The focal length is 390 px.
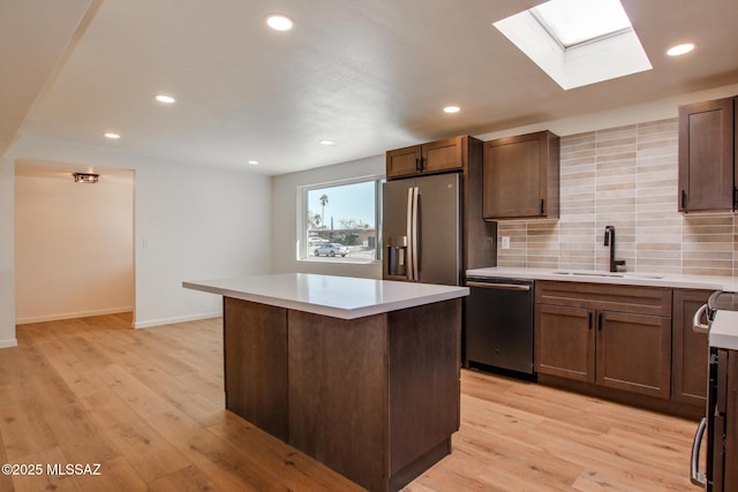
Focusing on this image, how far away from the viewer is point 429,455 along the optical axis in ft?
6.60

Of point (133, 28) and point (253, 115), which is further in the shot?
point (253, 115)

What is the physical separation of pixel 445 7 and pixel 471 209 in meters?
2.01

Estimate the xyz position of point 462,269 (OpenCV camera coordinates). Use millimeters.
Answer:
(861, 211, 3615)

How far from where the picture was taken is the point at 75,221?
19.7ft

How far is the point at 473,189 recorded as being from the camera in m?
3.66

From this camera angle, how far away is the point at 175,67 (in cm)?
250

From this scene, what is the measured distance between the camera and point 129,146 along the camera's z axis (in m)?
4.66

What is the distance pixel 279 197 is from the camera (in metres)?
6.62

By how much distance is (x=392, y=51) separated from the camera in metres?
2.29

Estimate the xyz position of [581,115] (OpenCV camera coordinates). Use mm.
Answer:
(1846, -1131, 3426)

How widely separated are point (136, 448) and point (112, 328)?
3.71 metres

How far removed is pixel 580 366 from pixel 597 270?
0.89 meters

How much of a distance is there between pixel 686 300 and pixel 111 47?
377 cm

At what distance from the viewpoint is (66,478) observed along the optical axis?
1.89m

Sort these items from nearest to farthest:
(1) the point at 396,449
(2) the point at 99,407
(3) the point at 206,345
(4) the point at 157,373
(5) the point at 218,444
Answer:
(1) the point at 396,449
(5) the point at 218,444
(2) the point at 99,407
(4) the point at 157,373
(3) the point at 206,345

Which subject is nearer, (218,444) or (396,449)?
(396,449)

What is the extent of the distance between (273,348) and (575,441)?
1806mm

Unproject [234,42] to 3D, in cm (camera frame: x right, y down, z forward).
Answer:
(-74, -113, 218)

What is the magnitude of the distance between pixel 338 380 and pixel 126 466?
3.86ft

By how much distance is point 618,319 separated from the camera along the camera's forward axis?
2.76 m

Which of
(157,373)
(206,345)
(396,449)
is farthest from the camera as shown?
(206,345)

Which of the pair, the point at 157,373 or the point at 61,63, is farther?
the point at 157,373
